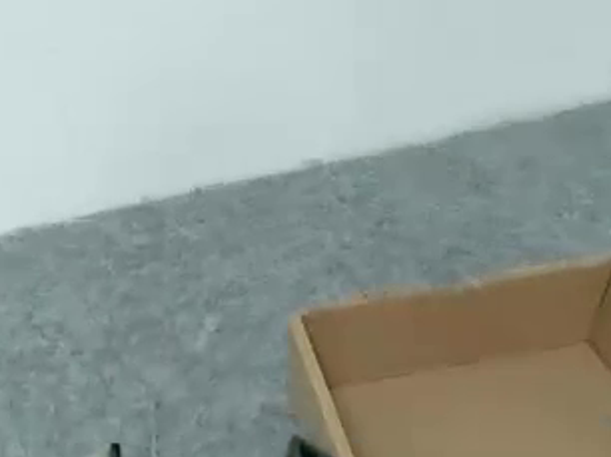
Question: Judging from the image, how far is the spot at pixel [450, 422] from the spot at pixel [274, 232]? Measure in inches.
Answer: 5.7 in.

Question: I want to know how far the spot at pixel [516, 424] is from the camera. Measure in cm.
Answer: 38.0 cm.

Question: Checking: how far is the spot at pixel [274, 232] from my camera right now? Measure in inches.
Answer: 18.6 in.

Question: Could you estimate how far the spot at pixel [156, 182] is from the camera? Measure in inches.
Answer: 20.4 in.

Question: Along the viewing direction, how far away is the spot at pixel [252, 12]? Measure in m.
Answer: 0.484 m.

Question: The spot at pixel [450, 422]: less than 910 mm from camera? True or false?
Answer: True.

